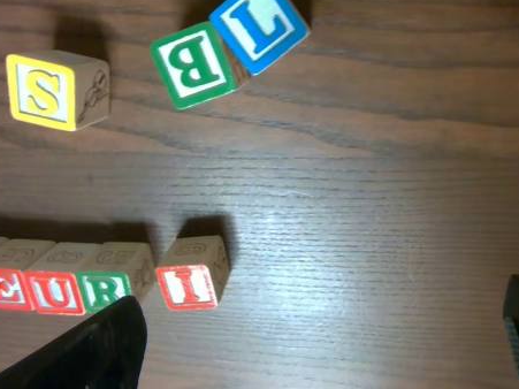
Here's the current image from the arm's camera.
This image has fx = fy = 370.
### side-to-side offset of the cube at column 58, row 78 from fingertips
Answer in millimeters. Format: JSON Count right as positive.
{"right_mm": -113}

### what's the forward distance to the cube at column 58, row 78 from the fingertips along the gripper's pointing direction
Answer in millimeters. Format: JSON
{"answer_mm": 95}

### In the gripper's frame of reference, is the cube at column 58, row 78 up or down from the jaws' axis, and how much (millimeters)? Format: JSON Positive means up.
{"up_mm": 44}

